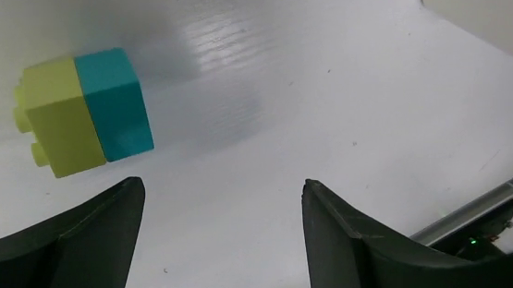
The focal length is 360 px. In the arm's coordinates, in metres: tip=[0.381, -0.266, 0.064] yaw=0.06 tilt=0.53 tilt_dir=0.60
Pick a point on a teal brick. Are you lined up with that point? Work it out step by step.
Teal brick: pixel (111, 87)
Spot straight below the gripper: (177, 129)
Offset right in the picture ≈ -0.031 m
Offset up in the picture ≈ 0.046 m
Picture right, in the arm's axes = (cos(yaw), sin(yaw)) = (cos(0.06), sin(0.06)) = (0.998, 0.060)
Picture up, in the arm's axes = (-sin(yaw), cos(yaw)) = (-0.060, 0.998)
Move = offset right × picture right + offset up × picture up = -0.031 × (0.998, 0.060) + 0.046 × (-0.060, 0.998) = (-0.034, 0.044) m
Target = tip + move = (0.381, -0.266) + (-0.034, 0.044) = (0.347, -0.222) m
Distance to move = √((-0.034)² + 0.044²) = 0.056 m
Lined up (within 0.02 m)? 0.056 ≥ 0.02, so no
